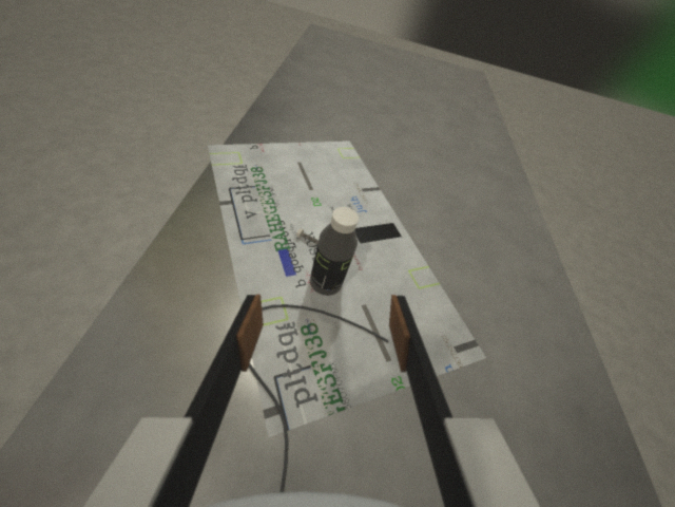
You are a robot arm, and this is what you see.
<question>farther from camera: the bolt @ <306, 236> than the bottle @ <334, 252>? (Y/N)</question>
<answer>Y</answer>
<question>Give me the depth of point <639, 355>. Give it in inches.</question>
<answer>~61.4 inches</answer>
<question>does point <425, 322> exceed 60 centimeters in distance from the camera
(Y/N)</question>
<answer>N</answer>
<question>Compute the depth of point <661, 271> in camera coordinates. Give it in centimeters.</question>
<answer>~202.2 centimeters</answer>
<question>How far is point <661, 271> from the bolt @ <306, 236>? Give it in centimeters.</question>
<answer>~260.9 centimeters</answer>
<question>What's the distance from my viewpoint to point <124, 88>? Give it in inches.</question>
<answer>~84.0 inches</answer>
